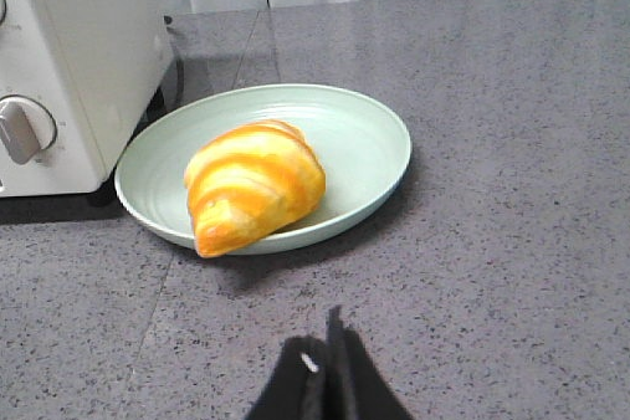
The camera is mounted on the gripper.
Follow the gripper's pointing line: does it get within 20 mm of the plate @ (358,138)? no
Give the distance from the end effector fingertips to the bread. ~217 mm
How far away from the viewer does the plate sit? ~443 mm
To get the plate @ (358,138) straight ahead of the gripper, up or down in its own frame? down
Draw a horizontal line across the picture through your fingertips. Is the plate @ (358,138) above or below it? above
